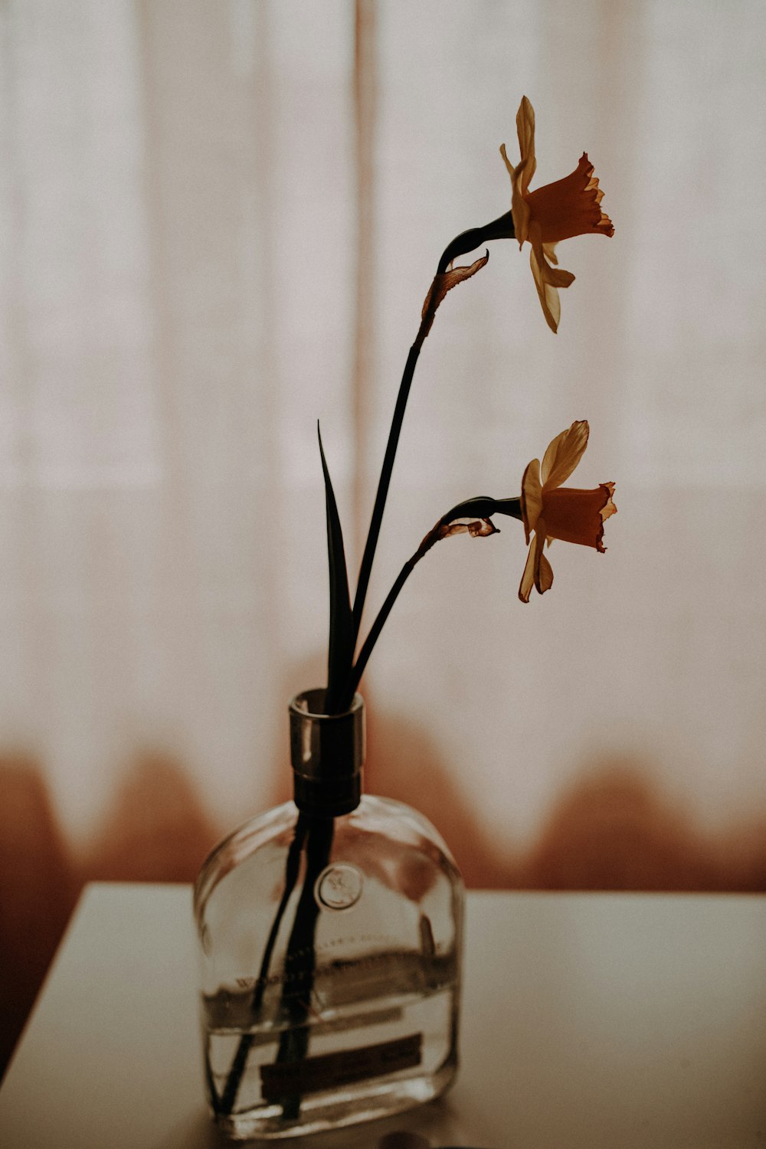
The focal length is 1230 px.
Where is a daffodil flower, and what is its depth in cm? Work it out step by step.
Location: (550, 213)
Edges: (525, 96), (557, 328)
Size in pixels = √((557 - 525)² + (328 - 96)²) = 234 px
Physical size ≈ 9.3 cm
Depth = focal length × physical size / size in pixels = 1230 × 9.3 / 234 = 48.9 cm
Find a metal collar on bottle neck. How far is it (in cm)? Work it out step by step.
Location: (326, 754)
Edges: (321, 689), (331, 817)
Size in pixels = √((331 - 321)² + (817 - 689)²) = 128 px
Physical size ≈ 5.8 cm
Depth = focal length × physical size / size in pixels = 1230 × 5.8 / 128 = 55.7 cm
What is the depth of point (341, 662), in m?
0.538
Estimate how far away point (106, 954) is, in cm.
77.9
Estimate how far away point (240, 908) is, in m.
0.583
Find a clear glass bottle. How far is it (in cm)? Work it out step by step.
Location: (328, 949)
Edges: (315, 1128), (356, 698)
Size in pixels = √((356 - 315)² + (1128 - 698)²) = 432 px
Physical size ≈ 20.9 cm
Depth = focal length × physical size / size in pixels = 1230 × 20.9 / 432 = 59.5 cm
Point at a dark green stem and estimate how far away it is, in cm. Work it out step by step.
Location: (402, 397)
Edges: (347, 694), (471, 229)
Size in pixels = √((471 - 347)² + (694 - 229)²) = 481 px
Physical size ≈ 19.3 cm
Depth = focal length × physical size / size in pixels = 1230 × 19.3 / 481 = 49.4 cm
